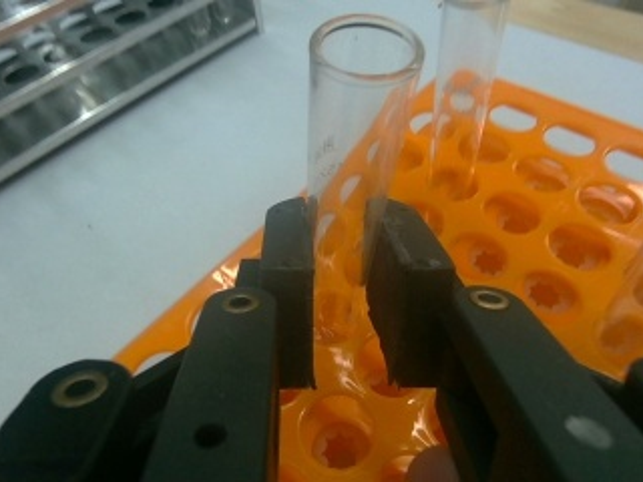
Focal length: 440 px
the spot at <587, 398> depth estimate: 5.4 centimeters
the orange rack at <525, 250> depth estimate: 13.6 centimeters
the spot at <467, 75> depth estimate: 11.5 centimeters
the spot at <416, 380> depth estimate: 8.3 centimeters
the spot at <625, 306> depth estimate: 10.6 centimeters
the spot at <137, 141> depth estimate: 25.1 centimeters
